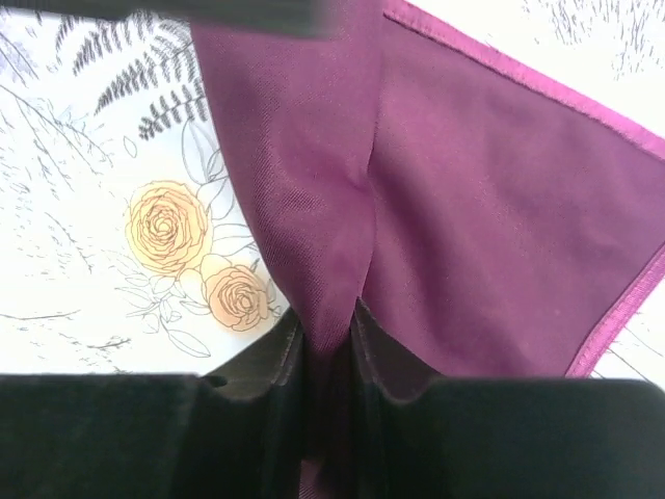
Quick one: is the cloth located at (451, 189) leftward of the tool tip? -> no
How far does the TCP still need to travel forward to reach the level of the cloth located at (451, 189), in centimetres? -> 2.8 cm
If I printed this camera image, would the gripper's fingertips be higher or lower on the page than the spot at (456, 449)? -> higher
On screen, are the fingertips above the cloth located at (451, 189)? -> no
